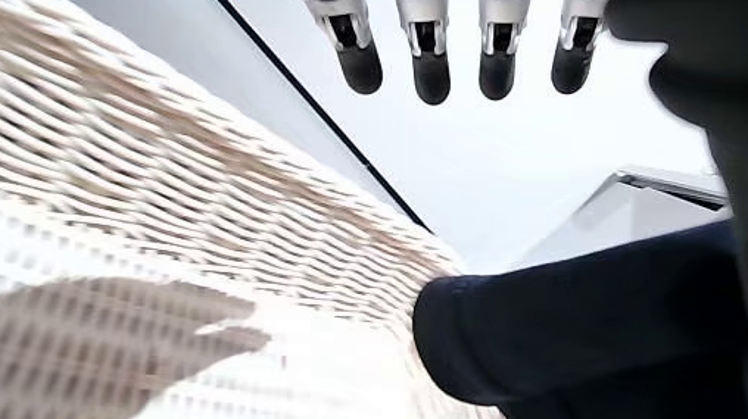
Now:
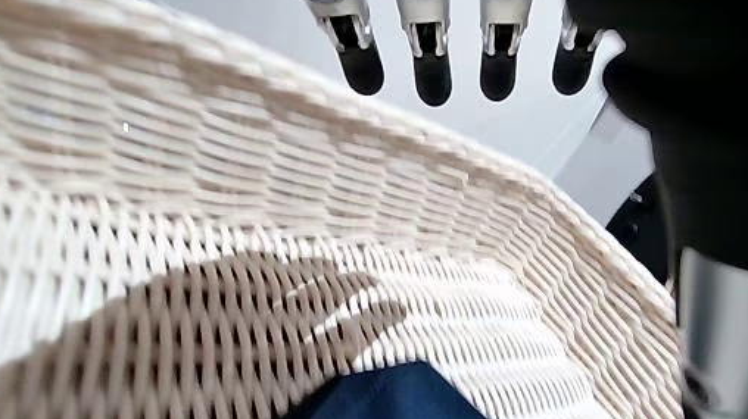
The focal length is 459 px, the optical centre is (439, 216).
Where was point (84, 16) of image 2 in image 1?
out of view
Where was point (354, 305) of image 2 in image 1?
[190, 333]
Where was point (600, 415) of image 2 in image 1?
out of view
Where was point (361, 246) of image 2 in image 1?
[236, 276]
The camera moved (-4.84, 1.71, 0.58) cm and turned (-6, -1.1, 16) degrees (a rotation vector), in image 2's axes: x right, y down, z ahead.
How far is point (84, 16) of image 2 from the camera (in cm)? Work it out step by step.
Match in image 1: out of view, so can't triangulate
Depth by eye ≈ 13.0 cm
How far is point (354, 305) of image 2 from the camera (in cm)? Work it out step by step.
Match in image 1: (190, 333)
Lens distortion: small
Corrected for the turn = (190, 333) rotated by (6, 1.1, -16) degrees = (242, 343)
Shift in x = 242 − 354 = -112 px
Pixels from centre = 242 − 439 = -197 px
Depth = (focal length × move right − pixels from centre × move ahead) ÷ shift = (459 × (-4.84) − (-197) × 0.58) ÷ (-112) = (-2221.56 − (-114.26)) ÷ (-112) = -2107.3 ÷ (-112) = 18.8 cm
